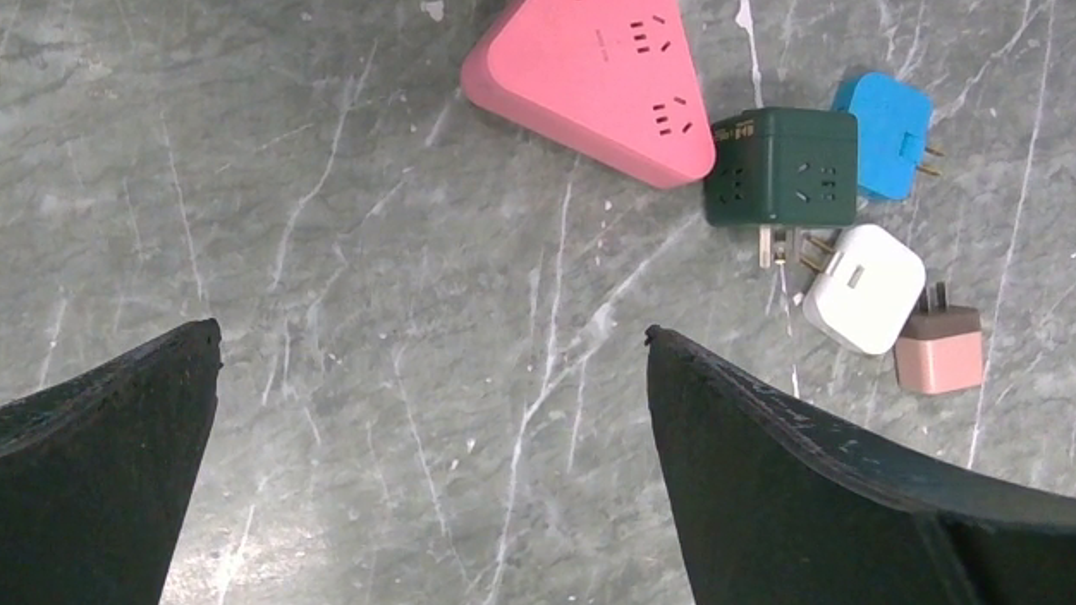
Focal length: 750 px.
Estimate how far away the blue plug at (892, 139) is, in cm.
43.2
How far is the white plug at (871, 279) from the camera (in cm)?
43.6
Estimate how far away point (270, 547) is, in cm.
36.0
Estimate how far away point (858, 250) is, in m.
0.414
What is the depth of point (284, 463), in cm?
36.2
